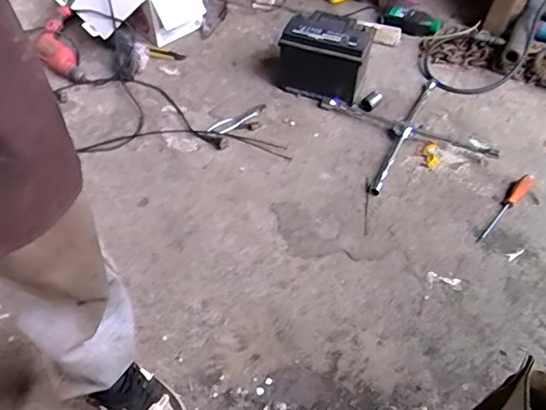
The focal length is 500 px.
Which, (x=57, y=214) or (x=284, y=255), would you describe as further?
(x=284, y=255)

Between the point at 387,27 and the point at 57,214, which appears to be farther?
the point at 387,27

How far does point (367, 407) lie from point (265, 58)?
1.173 metres

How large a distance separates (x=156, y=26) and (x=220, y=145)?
1.906 ft

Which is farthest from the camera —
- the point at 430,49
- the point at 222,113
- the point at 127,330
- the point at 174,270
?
the point at 430,49

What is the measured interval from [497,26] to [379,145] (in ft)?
2.109

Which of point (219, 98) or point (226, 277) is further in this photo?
point (219, 98)

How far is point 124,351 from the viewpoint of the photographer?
80.3cm

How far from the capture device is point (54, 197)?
1.805 feet

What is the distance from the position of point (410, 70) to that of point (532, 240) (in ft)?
2.454

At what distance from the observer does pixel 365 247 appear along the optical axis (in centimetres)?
120.7

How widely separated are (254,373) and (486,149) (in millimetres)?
867

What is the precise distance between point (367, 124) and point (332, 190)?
298 millimetres

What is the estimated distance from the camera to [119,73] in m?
1.630

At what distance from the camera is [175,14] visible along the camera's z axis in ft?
5.657

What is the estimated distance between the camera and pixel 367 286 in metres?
1.131

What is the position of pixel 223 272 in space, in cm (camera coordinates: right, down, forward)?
(-11.4, 15.6, 116.3)

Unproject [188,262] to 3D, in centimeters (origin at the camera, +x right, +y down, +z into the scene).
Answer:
(-19.2, 13.0, 114.2)

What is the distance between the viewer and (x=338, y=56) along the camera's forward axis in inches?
57.04

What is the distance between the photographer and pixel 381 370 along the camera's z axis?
1.016 metres

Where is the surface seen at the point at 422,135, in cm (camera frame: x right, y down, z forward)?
(42.8, -19.9, 144.1)

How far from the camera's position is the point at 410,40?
179.8 centimetres

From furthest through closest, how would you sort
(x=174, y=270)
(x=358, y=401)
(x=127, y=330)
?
(x=174, y=270) > (x=358, y=401) > (x=127, y=330)
